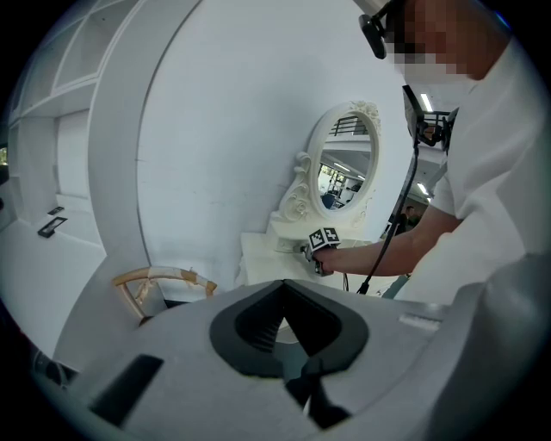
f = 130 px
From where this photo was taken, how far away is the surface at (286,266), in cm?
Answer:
about 52.1 centimetres
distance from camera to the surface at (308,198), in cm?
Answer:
about 64.0 centimetres
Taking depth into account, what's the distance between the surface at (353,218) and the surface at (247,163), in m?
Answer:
about 0.806 metres
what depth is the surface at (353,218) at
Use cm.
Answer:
about 88.0 centimetres
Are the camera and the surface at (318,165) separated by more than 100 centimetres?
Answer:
no
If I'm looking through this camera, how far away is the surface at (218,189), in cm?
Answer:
about 54.2 centimetres
